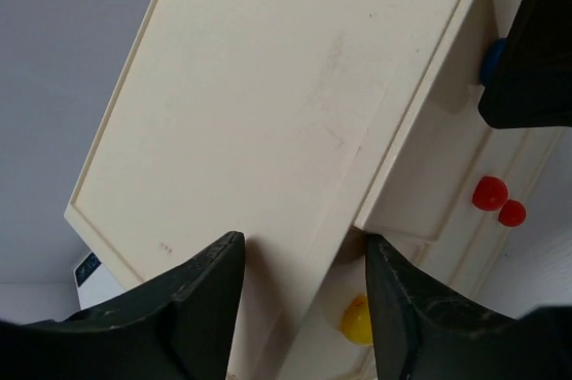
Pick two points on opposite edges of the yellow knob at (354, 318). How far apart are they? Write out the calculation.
True size ≈ 1.7 cm
Edge pixels: (352, 301), (357, 344)
Size in pixels = √((357 - 352)² + (344 - 301)²) = 43 px
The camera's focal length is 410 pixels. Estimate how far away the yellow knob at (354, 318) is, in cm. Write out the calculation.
Depth = focal length × true size / size in pixels = 410 × 1.7 / 43 = 16.2 cm
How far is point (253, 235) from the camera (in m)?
0.149
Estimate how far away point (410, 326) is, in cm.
7.4
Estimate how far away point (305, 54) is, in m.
0.152
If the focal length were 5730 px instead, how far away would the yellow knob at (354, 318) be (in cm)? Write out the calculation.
Depth = focal length × true size / size in pixels = 5730 × 1.7 / 43 = 226.5 cm
